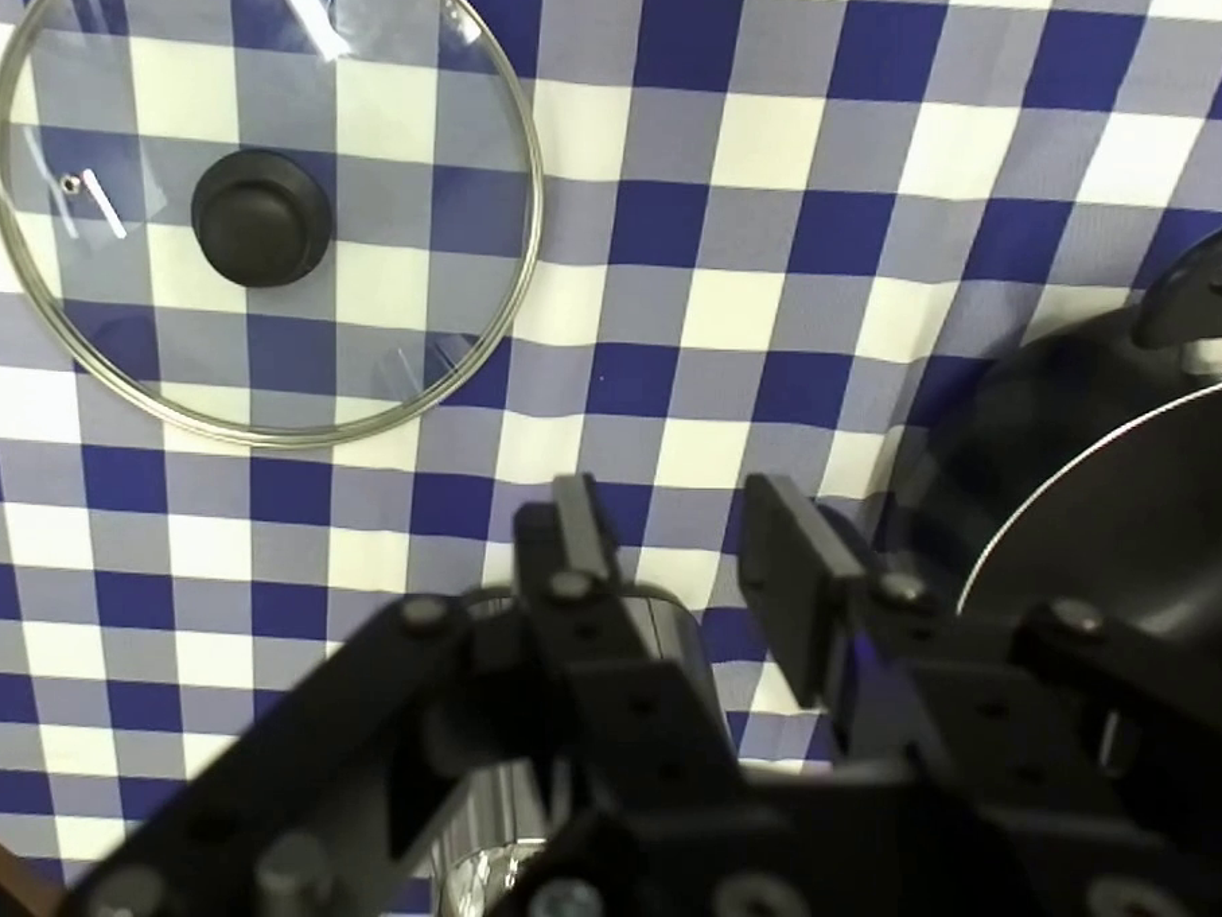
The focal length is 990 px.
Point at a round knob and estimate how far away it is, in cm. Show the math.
Location: (257, 205)
Edge pixels: (230, 155), (293, 281)
Apparent size = sqrt((293 - 230)**2 + (281 - 155)**2) = 141 px
Physical size ~ 5.7 cm
Depth = focal length * physical size / apparent size = 990 * 5.7 / 141 = 40.0 cm
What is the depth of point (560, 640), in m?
0.12
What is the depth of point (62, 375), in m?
0.50
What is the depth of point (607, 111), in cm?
44.1
